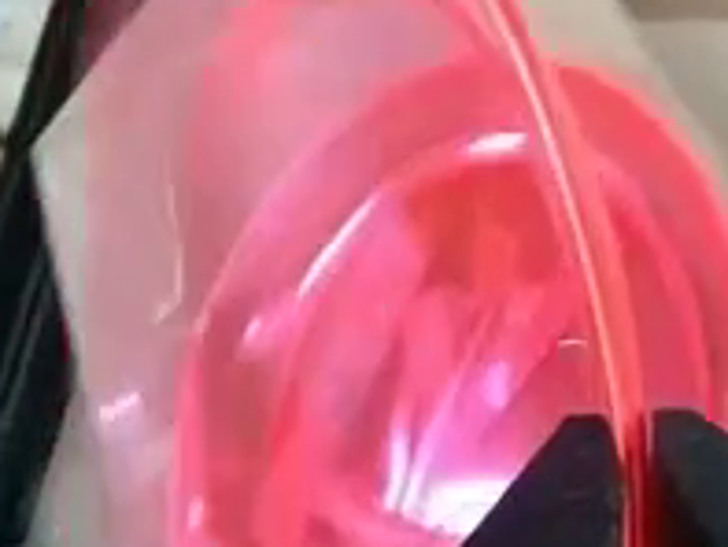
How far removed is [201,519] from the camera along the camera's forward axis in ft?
0.949

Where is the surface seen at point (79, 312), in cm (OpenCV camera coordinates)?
(-8.6, 1.2, 38.3)

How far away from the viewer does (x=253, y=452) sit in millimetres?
283

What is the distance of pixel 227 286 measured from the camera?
0.307 meters

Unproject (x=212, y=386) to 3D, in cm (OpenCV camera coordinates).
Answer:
(-3.6, 2.7, 30.0)

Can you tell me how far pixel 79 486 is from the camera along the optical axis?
448 millimetres

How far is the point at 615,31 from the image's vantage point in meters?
0.257

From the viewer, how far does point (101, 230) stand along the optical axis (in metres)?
0.388

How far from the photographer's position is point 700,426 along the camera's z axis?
0.320 ft

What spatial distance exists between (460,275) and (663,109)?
54 millimetres

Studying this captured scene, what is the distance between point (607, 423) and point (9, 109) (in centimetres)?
49.3

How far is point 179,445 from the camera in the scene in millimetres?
306

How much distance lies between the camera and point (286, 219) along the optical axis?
0.298 metres

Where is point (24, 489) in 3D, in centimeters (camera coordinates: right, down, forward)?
(-12.4, 8.0, 46.4)
